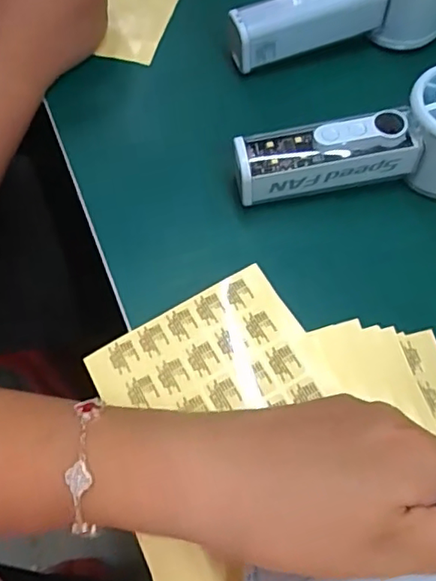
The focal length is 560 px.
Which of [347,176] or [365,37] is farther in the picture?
[365,37]

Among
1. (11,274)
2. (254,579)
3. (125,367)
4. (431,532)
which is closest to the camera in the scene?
(431,532)

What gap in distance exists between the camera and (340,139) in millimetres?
301

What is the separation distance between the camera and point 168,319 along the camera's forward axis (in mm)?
298

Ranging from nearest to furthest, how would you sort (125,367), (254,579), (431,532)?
(431,532) < (254,579) < (125,367)

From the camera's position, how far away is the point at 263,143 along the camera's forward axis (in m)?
0.311

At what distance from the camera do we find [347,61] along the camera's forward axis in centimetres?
39.8

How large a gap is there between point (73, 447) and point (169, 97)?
26.7cm

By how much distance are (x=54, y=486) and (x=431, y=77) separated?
10.72 inches

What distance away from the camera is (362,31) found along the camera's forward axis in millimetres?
372

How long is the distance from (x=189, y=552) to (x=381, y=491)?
10.2cm

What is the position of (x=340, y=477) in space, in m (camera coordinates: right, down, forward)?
(0.039, 0.060, 0.188)

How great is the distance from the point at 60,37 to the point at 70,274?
252 millimetres

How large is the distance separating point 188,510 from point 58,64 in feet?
0.918

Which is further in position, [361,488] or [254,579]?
[254,579]

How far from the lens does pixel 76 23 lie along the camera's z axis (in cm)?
33.7

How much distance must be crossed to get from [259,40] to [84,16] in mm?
112

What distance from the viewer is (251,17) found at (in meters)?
0.348

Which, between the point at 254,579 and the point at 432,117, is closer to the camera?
the point at 254,579

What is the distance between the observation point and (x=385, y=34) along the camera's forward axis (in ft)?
1.251

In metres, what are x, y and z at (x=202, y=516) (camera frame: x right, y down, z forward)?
(-0.005, 0.073, 0.191)

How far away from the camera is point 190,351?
0.289 m

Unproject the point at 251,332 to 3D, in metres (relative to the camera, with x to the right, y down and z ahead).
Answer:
(0.017, 0.021, 0.293)
